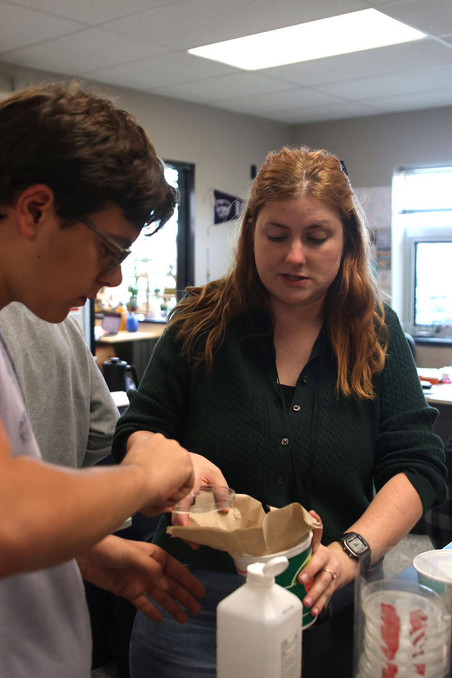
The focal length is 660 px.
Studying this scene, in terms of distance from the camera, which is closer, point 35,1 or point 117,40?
point 35,1

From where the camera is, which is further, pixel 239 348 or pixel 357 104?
pixel 357 104

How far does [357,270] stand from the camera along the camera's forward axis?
1520 mm

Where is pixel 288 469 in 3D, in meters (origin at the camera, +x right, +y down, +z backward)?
(0.12, 0.26, -1.31)

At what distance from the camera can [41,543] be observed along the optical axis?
0.60 m

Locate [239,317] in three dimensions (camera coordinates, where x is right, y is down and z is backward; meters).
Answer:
(0.03, -0.05, -1.50)

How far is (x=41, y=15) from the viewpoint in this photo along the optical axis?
137 inches

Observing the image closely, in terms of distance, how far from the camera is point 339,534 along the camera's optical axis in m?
1.31

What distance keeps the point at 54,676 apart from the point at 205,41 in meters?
3.72

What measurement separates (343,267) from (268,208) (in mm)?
237

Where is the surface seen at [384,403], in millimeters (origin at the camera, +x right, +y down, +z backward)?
(339, 137, -1402)

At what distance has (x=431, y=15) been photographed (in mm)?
3508

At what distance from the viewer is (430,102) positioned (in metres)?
5.66

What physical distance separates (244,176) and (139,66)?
202 cm

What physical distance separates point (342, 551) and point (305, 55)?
3.86 m

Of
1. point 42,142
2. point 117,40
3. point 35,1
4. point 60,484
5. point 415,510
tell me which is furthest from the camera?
point 117,40

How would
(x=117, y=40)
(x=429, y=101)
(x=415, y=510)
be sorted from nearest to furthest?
(x=415, y=510) → (x=117, y=40) → (x=429, y=101)

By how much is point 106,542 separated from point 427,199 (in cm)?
577

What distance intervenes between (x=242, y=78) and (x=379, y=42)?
1.14 metres

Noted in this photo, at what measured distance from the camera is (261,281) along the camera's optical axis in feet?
4.99

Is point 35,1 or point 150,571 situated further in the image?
point 35,1

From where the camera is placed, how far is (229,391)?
1396mm

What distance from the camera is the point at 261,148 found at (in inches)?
254
